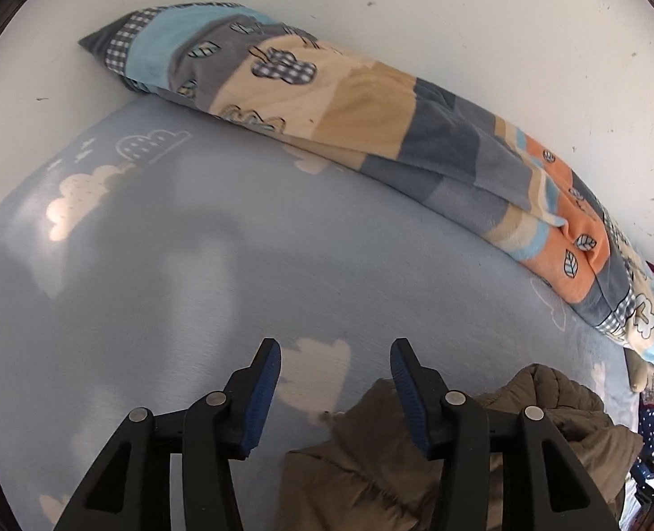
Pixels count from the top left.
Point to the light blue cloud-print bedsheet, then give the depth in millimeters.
(203, 266), 259 millimeters
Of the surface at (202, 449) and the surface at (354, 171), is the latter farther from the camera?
yes
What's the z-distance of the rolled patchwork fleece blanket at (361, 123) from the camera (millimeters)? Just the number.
346
